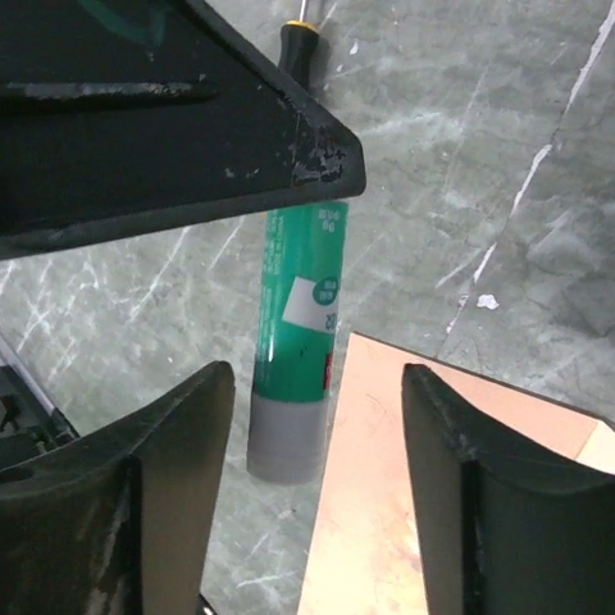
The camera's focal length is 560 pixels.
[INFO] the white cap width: 1.8 cm
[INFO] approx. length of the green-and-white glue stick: 6.5 cm
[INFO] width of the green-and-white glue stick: 1.8 cm
